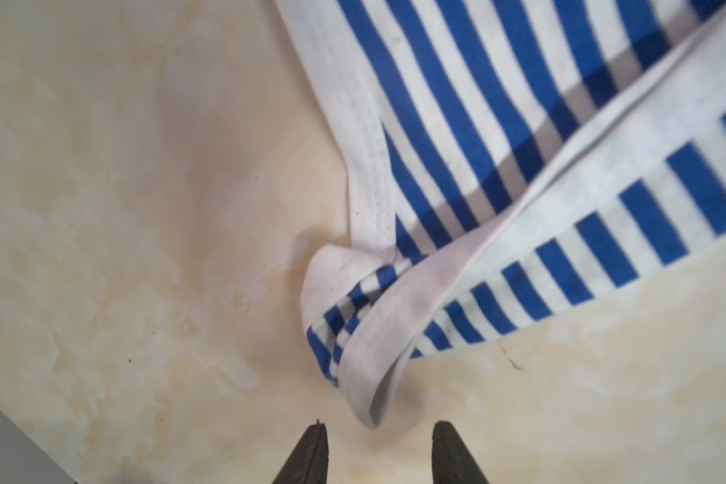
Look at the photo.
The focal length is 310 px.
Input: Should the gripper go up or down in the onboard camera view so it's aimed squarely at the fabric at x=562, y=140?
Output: up
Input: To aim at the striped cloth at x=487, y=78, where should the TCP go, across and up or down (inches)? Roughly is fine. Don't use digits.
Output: one inch to the right and four inches up
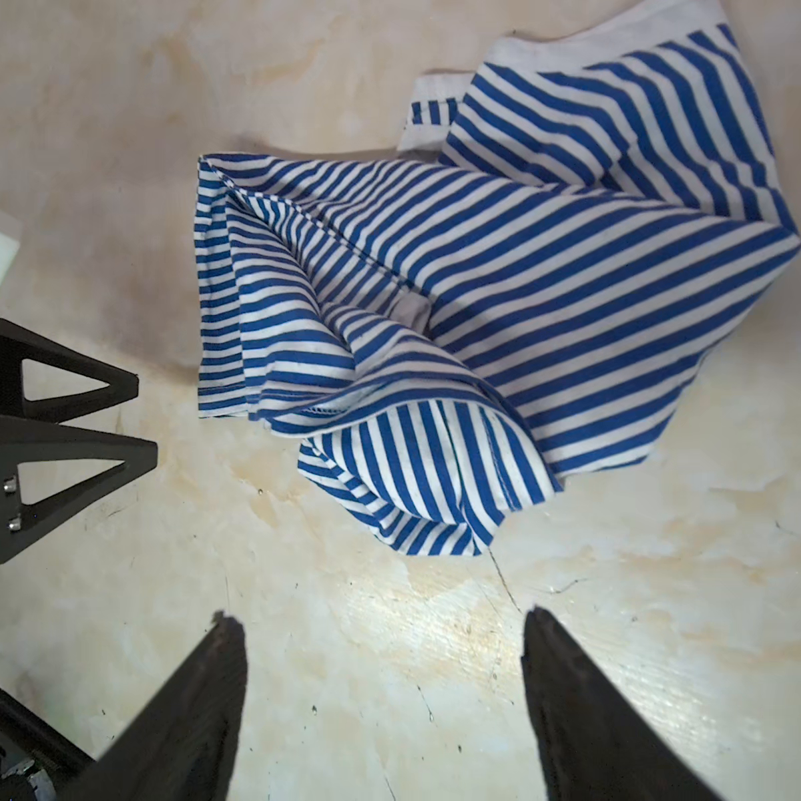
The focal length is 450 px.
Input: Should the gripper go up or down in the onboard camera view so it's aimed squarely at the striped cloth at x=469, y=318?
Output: up
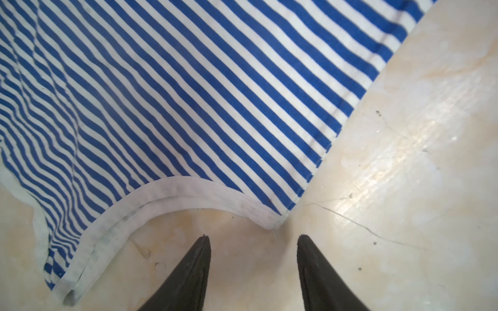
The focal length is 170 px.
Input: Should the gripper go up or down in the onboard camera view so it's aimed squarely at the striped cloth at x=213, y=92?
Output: up
